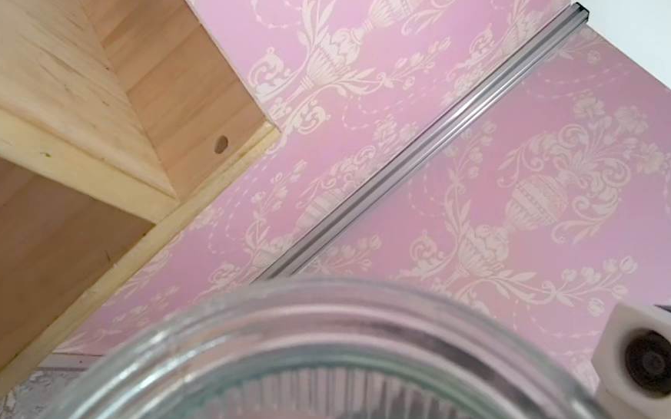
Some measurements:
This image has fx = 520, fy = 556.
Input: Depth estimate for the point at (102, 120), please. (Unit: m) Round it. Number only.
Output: 0.21
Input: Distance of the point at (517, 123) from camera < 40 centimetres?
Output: No
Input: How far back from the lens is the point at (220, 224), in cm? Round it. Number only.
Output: 77
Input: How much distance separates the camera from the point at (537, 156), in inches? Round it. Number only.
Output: 34
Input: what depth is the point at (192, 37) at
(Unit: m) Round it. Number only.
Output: 0.25
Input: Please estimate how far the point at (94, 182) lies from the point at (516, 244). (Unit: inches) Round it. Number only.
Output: 30
